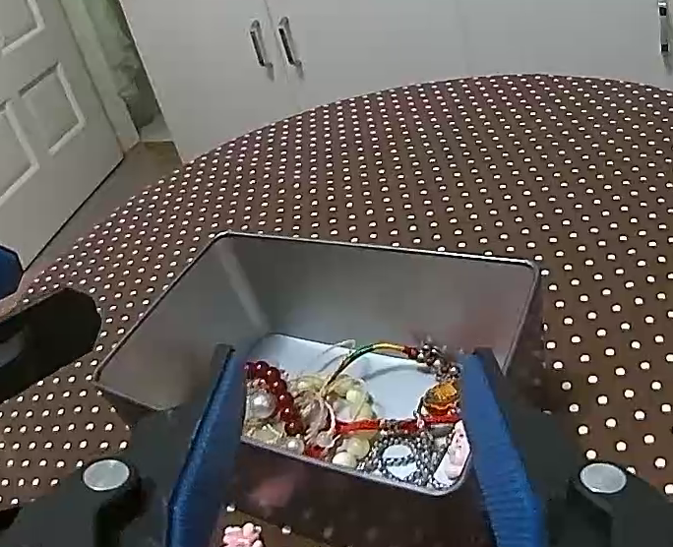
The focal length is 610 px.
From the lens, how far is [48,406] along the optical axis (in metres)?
0.306

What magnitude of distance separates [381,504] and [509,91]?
0.376m

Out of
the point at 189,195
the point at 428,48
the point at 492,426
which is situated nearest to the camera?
the point at 492,426

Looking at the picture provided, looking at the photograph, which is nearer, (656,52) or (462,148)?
(462,148)

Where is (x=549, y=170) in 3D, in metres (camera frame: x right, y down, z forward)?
(0.132, -0.062, 0.357)

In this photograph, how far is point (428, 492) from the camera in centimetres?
14.7

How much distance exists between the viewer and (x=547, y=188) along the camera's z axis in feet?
1.128

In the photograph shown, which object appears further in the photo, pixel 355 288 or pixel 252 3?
pixel 252 3

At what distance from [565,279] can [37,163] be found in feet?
6.823

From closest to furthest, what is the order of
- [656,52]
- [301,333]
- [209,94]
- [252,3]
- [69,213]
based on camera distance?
[301,333] → [656,52] → [252,3] → [209,94] → [69,213]

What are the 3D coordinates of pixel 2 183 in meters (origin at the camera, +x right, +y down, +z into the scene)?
(-1.123, -0.277, 1.807)

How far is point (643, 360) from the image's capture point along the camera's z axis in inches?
9.19

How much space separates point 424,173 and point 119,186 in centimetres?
203.3

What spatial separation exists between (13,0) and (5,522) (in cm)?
223.2

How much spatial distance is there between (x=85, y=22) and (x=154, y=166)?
655 millimetres

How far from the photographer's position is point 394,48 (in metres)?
1.027

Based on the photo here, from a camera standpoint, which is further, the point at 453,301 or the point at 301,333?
the point at 301,333

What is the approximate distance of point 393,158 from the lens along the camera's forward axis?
1.361ft

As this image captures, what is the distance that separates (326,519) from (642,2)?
0.891 meters

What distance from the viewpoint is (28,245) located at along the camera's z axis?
1929 millimetres

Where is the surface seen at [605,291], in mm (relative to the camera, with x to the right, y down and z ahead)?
(128, 11, 270)

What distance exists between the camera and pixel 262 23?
110.9cm

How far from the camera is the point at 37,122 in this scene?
1942 millimetres
